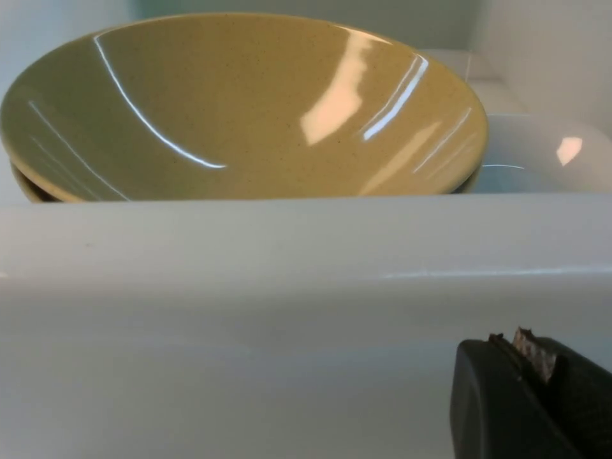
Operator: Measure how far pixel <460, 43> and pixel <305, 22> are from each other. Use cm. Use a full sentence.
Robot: The real-world distance between pixel <460, 43> and pixel <305, 22> is approximately 29.7cm.
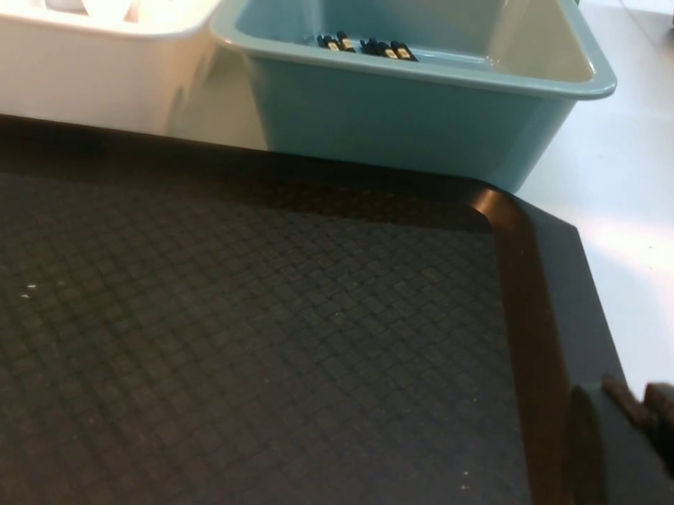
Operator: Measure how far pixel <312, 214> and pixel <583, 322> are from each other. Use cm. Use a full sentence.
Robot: The real-world distance between pixel <312, 214> and pixel <583, 322> is approximately 16.8cm.
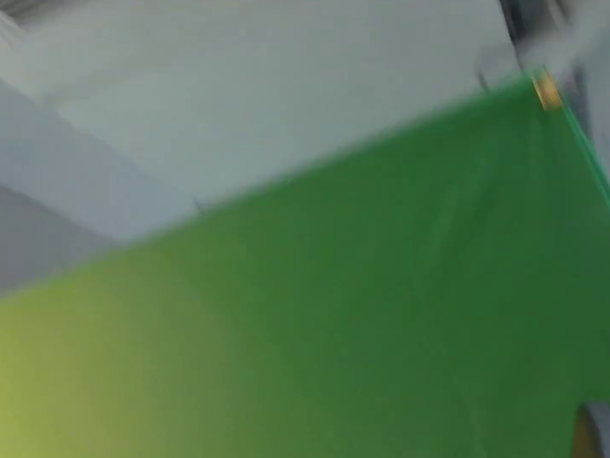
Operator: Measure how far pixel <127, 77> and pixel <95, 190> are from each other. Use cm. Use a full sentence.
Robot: The real-world distance between pixel <127, 77> and pixel <95, 190> is approximately 71.7cm.
